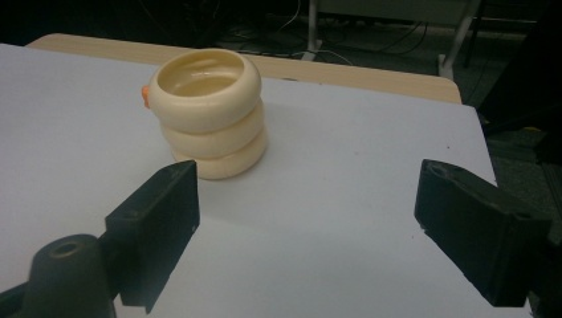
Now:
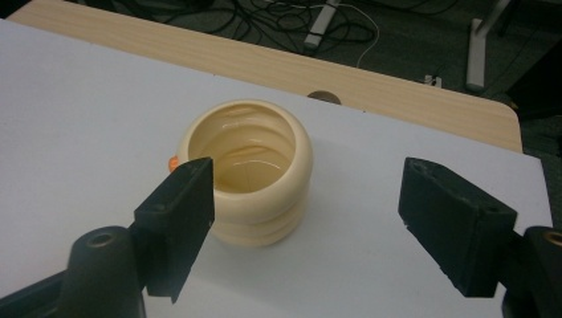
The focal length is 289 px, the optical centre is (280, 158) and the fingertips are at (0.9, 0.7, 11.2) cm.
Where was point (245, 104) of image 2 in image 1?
[208, 53]
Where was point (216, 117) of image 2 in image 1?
[184, 68]
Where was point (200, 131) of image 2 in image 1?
[169, 77]
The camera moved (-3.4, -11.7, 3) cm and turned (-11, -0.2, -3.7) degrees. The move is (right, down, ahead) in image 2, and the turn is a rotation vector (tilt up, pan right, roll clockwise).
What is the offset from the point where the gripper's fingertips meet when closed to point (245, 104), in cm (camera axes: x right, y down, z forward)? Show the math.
Match in image 1: (208, 53)
Lens distortion: small
Without the rotation = (208, 53) rotated by (11, 0.2, 3.7) degrees = (212, -20)
Parallax in y = -20 − 104 = -124 px
Pixels from centre = -20 − 158 = -178 px
Depth = (focal length × move down − pixels from centre × move ahead) ÷ parallax = (289 × (-11.7) − (-178) × 3) ÷ (-124) = (-3381.3 − (-534)) ÷ (-124) = -2847.3 ÷ (-124) = 23.0 cm
Right of the camera = (x − centre x) × depth ÷ focal length = (245 − 280) × 23.0 ÷ 289 = -2.8 cm
Down from the camera = (y − centre y) × depth ÷ focal length = (104 − 158) × 23.0 ÷ 289 = -4.3 cm
Offset = (right, down, depth) − fingertips = (-2.8, -4.3, 23.0) − (0.9, 0.7, 11.2) = (-3.7, -5.0, 11.8) cm
If I closed now, would that point be between the fingertips? no
